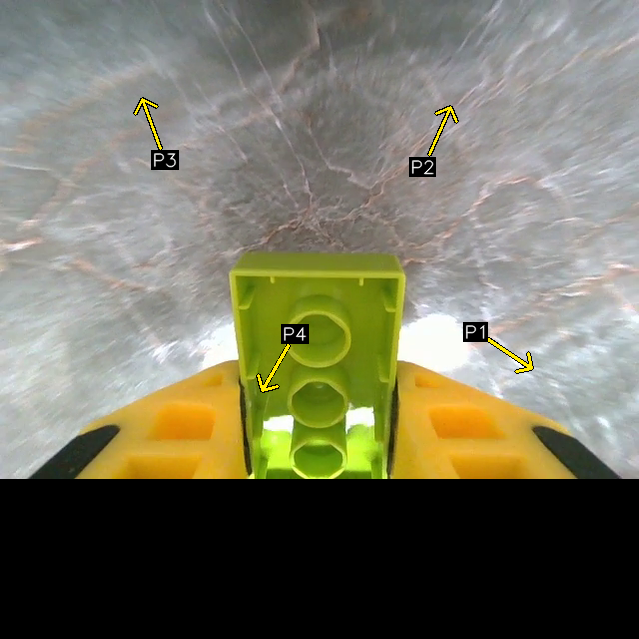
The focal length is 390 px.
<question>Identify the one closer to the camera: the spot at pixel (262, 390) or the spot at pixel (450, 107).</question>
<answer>The spot at pixel (262, 390)</answer>
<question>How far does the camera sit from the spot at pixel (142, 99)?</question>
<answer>97 mm</answer>
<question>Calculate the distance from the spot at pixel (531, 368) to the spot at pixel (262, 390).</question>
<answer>85 mm</answer>
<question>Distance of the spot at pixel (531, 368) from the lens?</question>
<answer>116 mm</answer>
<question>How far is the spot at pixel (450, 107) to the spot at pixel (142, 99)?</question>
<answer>77 mm</answer>
